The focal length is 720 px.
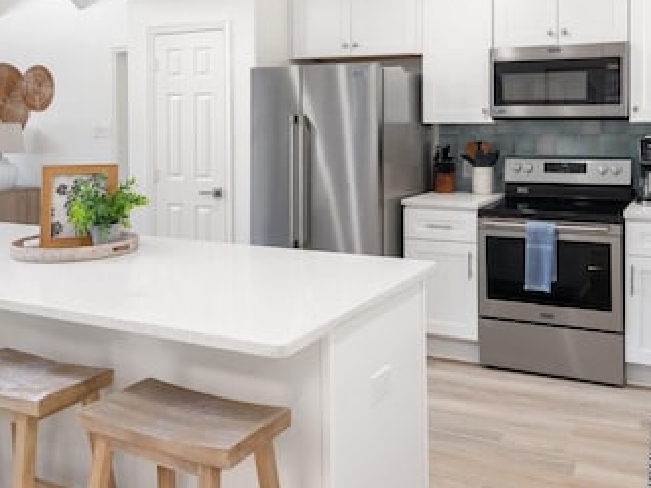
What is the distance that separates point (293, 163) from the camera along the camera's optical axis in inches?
166

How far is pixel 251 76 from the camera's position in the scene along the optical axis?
4376 mm

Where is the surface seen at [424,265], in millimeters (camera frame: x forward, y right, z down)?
(2212, 309, 65)

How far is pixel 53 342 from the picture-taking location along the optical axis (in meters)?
2.26

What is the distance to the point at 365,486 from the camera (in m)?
1.93

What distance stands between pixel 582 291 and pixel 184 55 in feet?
9.67

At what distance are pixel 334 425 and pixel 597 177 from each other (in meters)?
2.81

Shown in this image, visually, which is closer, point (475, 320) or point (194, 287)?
point (194, 287)

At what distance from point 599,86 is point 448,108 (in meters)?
0.89

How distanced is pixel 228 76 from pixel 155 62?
2.12 feet

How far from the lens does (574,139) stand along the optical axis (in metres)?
4.12

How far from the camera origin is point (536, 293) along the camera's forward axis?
3.73 m

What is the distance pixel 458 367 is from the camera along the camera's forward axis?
400 centimetres

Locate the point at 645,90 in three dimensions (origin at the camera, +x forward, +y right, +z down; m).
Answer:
(3.65, 1.70, -0.82)

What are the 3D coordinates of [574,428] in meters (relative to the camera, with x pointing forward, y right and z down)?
(3.12, 1.10, 0.81)

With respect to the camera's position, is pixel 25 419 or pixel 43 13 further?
pixel 43 13

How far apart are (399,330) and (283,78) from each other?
2.51m

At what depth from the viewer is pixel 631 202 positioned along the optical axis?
391cm

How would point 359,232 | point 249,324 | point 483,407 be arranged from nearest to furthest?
point 249,324 < point 483,407 < point 359,232

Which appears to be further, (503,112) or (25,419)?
(503,112)

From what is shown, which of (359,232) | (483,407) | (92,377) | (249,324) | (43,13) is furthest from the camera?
(43,13)

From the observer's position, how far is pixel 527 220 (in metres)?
3.67

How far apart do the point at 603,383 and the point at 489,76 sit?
1.79 meters
